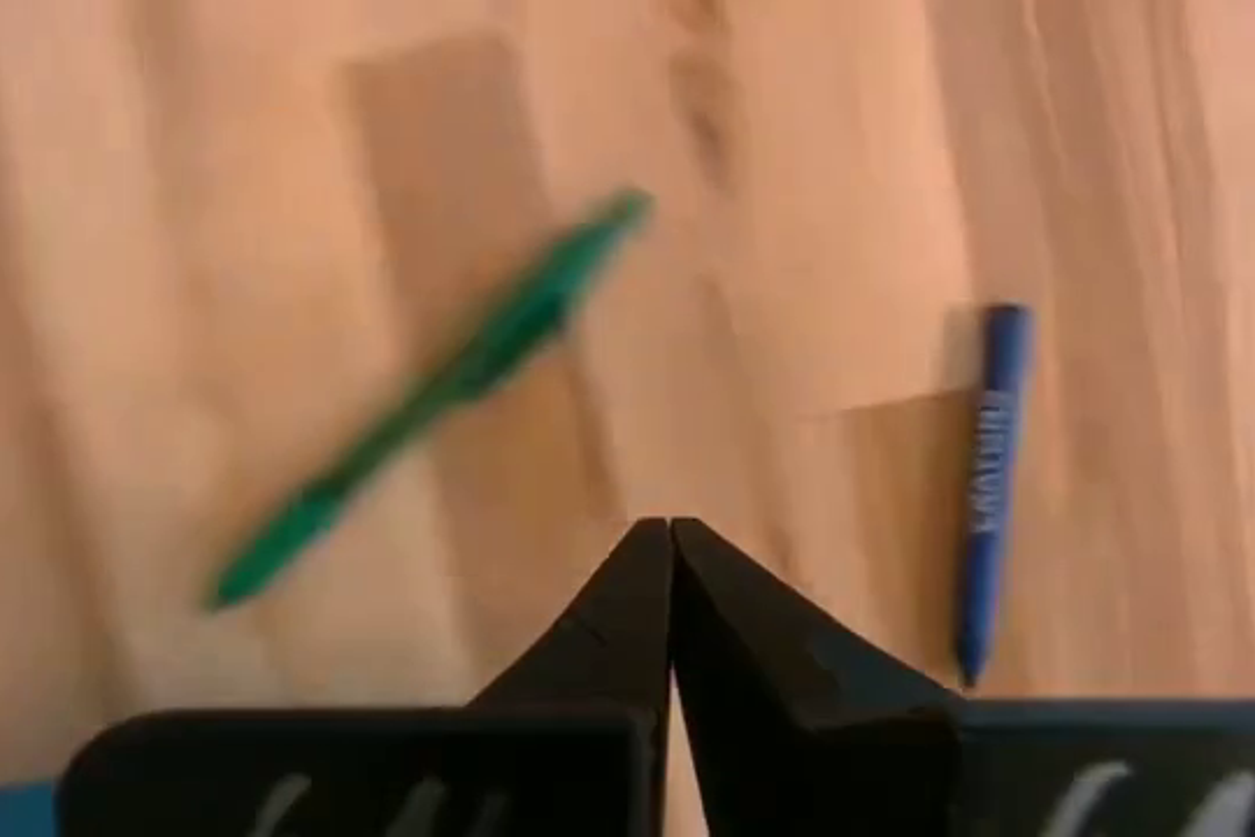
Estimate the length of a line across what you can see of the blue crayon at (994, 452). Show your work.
Actual size ≈ 8.5 cm
Opposite edges: (971, 685), (1010, 303)
Apparent size = sqrt((1010 - 971)^2 + (685 - 303)^2) = 384 px
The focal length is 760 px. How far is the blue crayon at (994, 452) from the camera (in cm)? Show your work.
Distance = focal length * actual size / apparent size = 760 * 8.5 / 384 = 16.8 cm
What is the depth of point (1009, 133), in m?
0.160
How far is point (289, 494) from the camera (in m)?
0.181
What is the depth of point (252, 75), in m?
0.173
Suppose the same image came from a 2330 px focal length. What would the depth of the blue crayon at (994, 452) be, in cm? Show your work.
Distance = focal length * actual size / apparent size = 2330 * 8.5 / 384 = 51.6 cm
